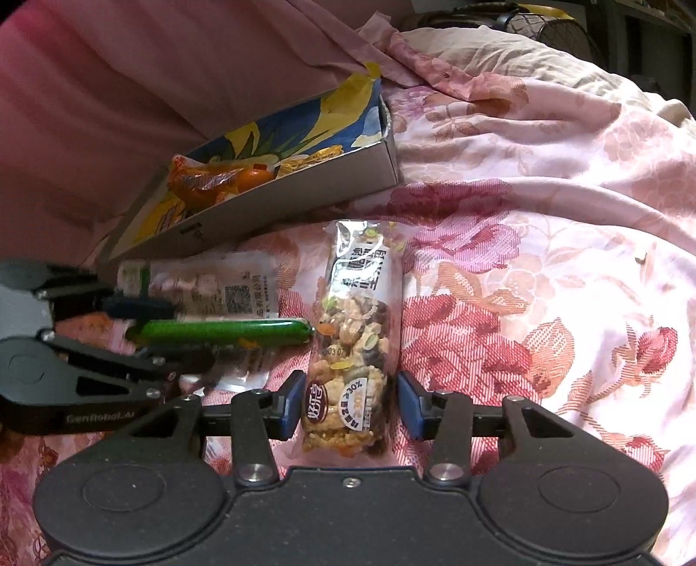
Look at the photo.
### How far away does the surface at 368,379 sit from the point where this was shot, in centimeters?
The surface at 368,379 lies at roughly 13.7 cm from the camera.

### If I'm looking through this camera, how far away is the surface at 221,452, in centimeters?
The distance from the camera to the surface at 221,452 is 16.1 cm.

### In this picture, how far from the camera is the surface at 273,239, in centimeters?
The surface at 273,239 has a depth from the camera of 23.6 cm.

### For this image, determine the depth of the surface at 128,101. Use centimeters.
Relative to the camera, the surface at 128,101 sits at a depth of 36.9 cm.

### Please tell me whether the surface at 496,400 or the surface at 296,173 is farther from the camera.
Between the surface at 496,400 and the surface at 296,173, the more distant from the lens is the surface at 296,173.

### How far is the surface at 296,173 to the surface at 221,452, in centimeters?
The direct distance between the surface at 296,173 and the surface at 221,452 works out to 18.3 cm.

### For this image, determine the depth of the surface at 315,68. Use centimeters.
The surface at 315,68 is at a depth of 41.6 cm.

